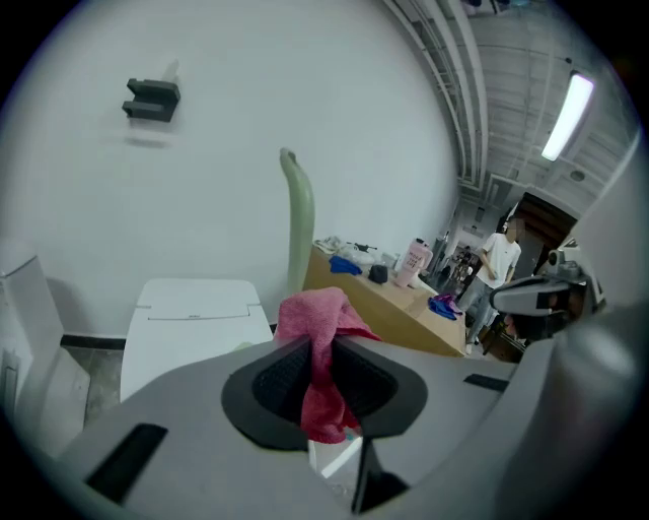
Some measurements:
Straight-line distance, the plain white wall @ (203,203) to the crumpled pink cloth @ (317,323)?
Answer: approx 23.2in
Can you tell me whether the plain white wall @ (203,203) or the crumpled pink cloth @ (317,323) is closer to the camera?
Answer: The crumpled pink cloth.
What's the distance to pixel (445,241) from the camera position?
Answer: Somewhere near 93.6in.
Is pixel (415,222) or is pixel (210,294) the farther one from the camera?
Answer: It would be pixel (415,222).
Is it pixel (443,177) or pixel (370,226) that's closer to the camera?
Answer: It's pixel (370,226).
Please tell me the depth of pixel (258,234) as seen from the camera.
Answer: Pixel (258,234) sits about 24.4in away.
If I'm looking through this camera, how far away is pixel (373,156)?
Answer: About 31.2in.
